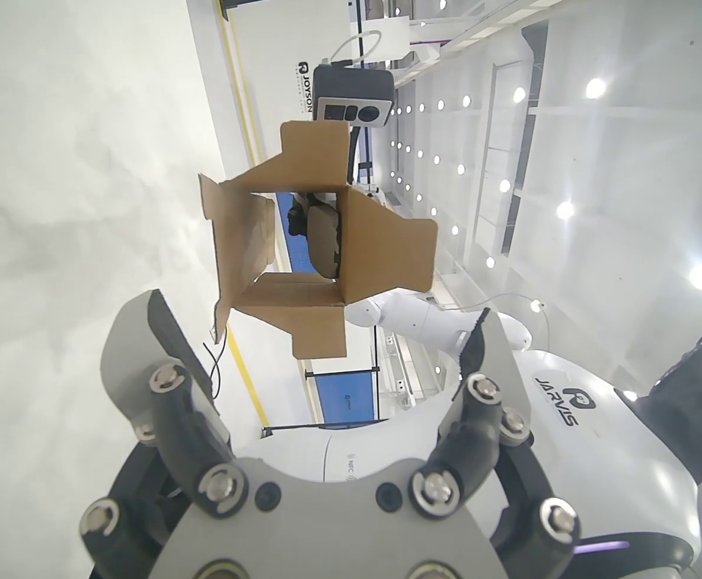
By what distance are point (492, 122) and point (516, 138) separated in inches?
27.70

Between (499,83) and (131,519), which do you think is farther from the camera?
(499,83)

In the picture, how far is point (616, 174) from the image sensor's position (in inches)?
133.64

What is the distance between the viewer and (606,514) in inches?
10.12

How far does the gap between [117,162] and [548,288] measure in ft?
17.382

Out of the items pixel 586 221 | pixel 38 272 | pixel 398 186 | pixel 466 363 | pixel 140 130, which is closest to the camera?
pixel 466 363

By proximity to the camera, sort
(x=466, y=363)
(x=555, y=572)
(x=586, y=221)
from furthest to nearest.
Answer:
(x=586, y=221) → (x=466, y=363) → (x=555, y=572)

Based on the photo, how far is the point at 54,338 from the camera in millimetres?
211

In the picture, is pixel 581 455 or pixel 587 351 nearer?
pixel 581 455

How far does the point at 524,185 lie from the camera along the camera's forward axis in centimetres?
469.2

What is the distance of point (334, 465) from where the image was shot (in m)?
0.400

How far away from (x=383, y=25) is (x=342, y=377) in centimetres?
573.8

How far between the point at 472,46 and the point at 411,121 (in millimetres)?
2137

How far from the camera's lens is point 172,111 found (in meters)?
0.419

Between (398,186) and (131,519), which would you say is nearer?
(131,519)

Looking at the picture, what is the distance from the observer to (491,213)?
5462 millimetres

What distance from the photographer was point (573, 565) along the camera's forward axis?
26.3cm

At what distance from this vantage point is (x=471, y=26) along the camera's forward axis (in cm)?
457.7

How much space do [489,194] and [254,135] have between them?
4492 mm

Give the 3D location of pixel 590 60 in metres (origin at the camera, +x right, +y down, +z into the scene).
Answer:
(2.983, -2.846, 3.424)

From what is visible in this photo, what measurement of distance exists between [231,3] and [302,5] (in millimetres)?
596

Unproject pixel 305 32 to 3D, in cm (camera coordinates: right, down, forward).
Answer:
(-38.4, -217.9, 233.5)

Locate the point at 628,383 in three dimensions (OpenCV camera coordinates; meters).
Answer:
(3.471, 1.164, 3.482)
